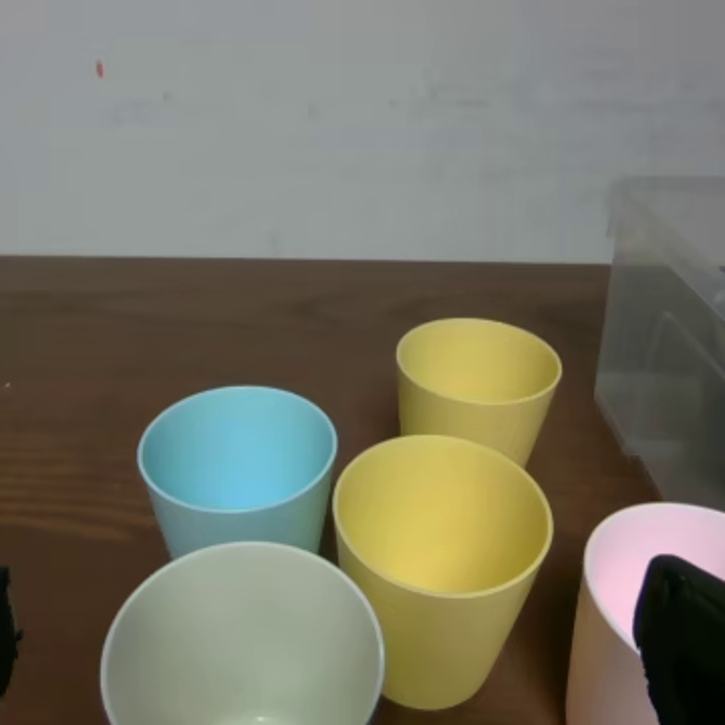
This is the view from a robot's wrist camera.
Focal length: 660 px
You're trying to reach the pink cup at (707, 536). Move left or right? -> Should be right.
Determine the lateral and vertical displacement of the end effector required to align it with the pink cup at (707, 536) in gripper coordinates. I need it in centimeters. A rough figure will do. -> Go 14 centimeters to the right and 8 centimeters down.
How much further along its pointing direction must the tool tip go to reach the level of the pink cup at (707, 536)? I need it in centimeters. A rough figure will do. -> Still 10 centimeters.
